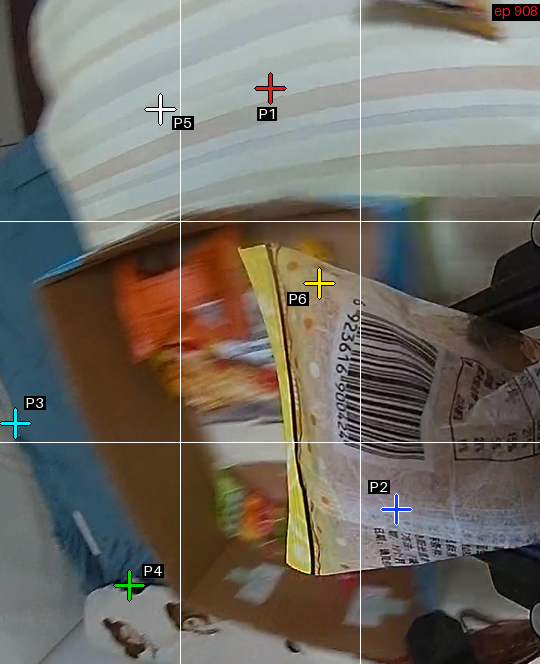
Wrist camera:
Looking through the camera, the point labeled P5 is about 344 mm away.
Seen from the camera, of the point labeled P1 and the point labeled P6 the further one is the point labeled P1.
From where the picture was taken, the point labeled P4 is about 1386 mm away.
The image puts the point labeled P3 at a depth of 1591 mm.
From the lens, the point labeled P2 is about 85 mm away.
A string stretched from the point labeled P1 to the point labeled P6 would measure 263 mm.
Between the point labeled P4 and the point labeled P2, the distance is 1615 mm.
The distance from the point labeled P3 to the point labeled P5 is 1604 mm.
